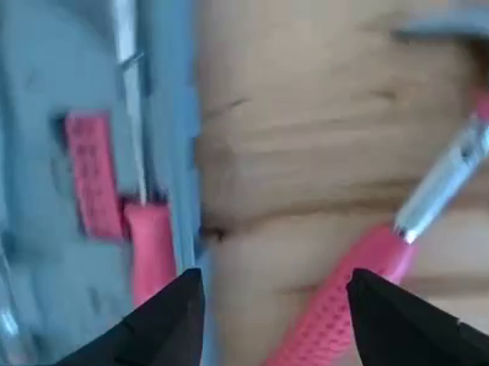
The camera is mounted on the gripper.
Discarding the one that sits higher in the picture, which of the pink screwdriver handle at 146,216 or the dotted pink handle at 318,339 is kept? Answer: the dotted pink handle
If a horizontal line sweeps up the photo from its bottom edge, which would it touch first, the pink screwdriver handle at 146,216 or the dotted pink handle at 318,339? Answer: the dotted pink handle
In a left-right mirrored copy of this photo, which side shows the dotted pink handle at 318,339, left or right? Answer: left
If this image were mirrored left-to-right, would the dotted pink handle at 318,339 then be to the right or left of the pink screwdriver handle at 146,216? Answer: left
